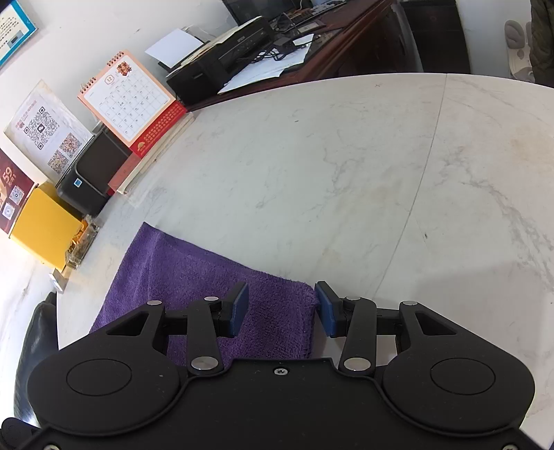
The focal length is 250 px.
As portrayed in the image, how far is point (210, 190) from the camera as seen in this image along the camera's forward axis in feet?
1.093

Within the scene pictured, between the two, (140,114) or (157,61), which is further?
(157,61)

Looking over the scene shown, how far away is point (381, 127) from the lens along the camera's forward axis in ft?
0.771

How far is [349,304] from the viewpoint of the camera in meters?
0.104

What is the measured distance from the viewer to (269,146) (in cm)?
31.8

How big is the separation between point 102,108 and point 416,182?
0.645m

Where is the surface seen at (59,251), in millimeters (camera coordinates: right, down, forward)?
(-703, 81, 603)

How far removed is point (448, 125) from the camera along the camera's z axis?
0.192 metres

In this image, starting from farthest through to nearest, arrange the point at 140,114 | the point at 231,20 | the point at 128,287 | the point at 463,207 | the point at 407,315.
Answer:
the point at 231,20
the point at 140,114
the point at 128,287
the point at 463,207
the point at 407,315

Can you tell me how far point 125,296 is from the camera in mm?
290

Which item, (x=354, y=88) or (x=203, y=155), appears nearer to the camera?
(x=354, y=88)

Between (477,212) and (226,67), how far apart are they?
31.76 inches

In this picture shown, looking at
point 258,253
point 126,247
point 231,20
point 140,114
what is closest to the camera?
point 258,253

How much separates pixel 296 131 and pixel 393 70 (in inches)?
50.42

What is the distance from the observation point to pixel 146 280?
0.914 feet

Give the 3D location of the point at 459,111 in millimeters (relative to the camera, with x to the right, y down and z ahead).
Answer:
(178, -114, 192)

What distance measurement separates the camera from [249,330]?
0.156m

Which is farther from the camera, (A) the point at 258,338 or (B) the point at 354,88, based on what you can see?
(B) the point at 354,88

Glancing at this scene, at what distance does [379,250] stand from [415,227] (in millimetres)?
31

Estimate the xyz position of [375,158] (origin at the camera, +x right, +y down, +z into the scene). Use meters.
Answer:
(0.086, -0.061, 0.216)

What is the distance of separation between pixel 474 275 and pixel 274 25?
1294 mm

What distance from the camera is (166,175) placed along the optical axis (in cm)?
46.3

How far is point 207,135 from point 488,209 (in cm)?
46.7
